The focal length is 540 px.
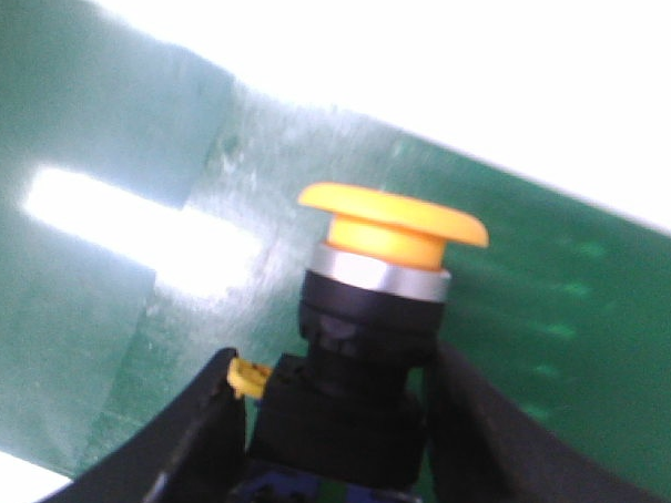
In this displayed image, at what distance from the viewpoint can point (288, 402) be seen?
95mm

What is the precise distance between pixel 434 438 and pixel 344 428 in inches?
0.77

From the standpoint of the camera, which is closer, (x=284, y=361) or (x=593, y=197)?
(x=284, y=361)

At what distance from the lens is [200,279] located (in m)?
0.191

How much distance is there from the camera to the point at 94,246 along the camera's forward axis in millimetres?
190

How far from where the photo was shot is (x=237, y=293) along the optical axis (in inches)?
7.54

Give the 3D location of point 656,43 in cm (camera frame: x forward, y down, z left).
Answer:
(22.1, -8.4, -12.9)

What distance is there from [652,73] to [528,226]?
0.285ft

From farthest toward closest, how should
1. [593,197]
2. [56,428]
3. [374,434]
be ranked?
[593,197]
[56,428]
[374,434]

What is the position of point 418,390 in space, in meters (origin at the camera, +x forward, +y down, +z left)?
(0.093, 0.023, -0.014)

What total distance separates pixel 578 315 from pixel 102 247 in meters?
0.169

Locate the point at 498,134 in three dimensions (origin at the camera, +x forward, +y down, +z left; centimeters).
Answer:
(21.0, -4.5, -6.3)

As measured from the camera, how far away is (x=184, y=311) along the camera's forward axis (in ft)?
0.623

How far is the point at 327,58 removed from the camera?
0.680 ft

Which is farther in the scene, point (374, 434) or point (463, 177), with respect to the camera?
point (463, 177)

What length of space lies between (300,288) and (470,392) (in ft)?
0.340

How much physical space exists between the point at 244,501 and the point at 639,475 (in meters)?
0.182

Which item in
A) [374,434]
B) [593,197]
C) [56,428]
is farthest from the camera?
[593,197]

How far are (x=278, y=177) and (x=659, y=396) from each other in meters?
0.155

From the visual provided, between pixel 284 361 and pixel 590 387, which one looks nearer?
pixel 284 361

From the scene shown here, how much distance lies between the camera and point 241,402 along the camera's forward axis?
0.292 ft

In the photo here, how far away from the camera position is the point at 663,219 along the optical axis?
20.9 centimetres

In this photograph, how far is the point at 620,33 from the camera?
0.724 feet
